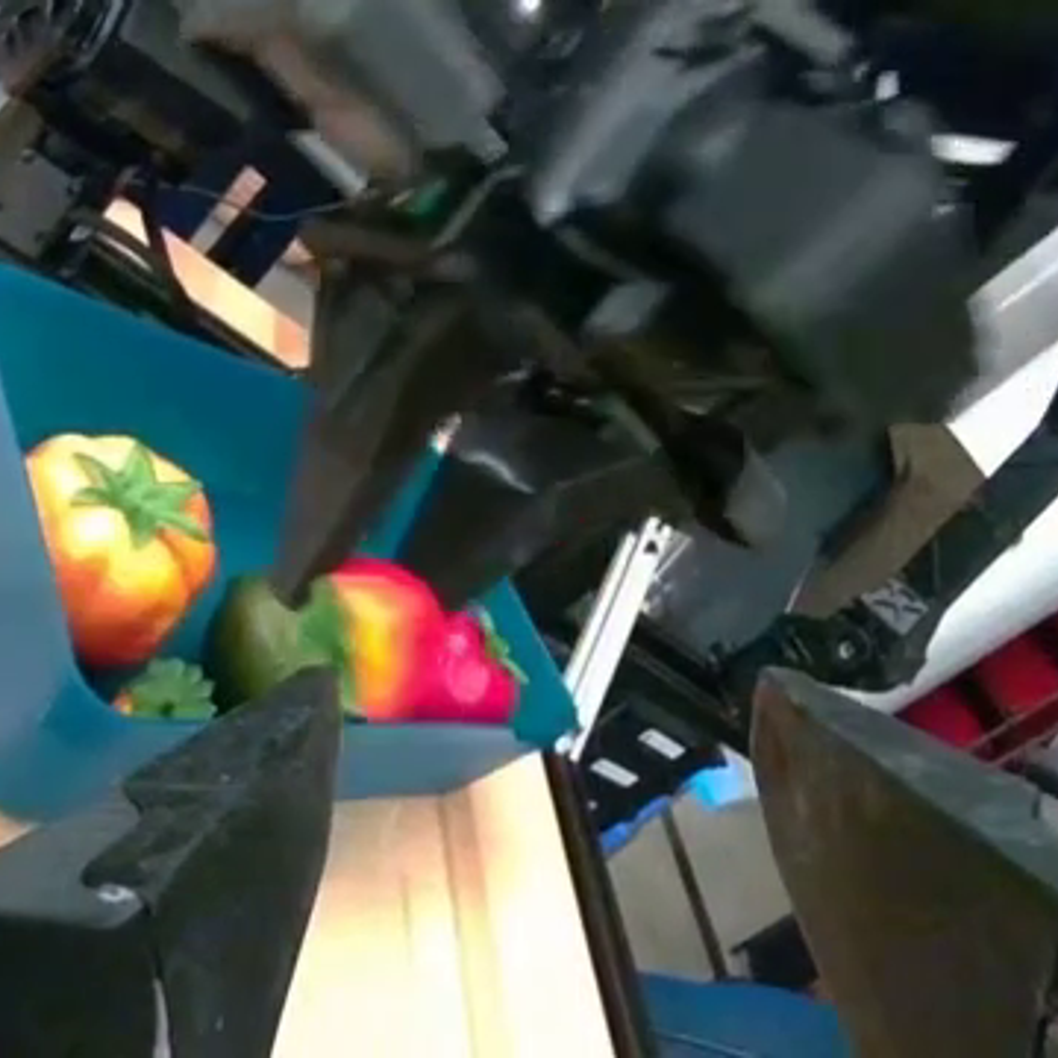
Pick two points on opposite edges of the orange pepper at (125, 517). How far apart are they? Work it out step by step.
Actual size: about 7.4 cm
Endpoints: (106, 436), (157, 650)
Size in pixels = sqrt((157 - 106)^2 + (650 - 436)^2) = 220 px
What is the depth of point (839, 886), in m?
0.10
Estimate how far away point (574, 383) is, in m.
0.22
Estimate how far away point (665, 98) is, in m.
0.19
